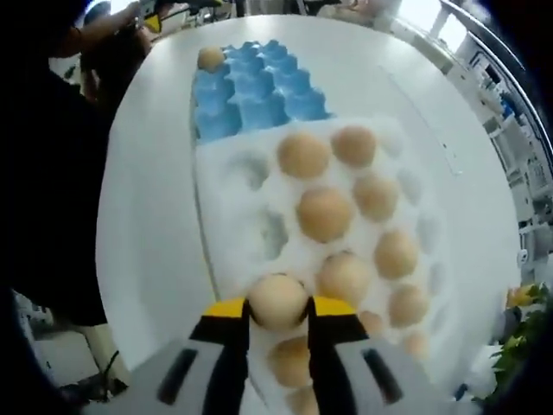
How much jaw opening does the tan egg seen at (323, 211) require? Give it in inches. 1.6 inches
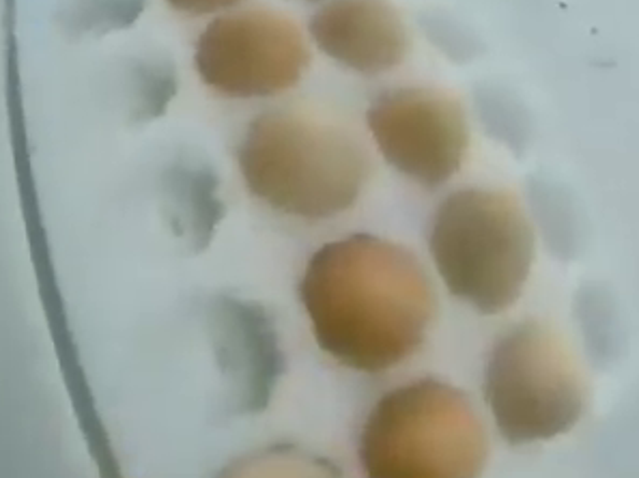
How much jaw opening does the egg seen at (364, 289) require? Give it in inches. 1.4 inches
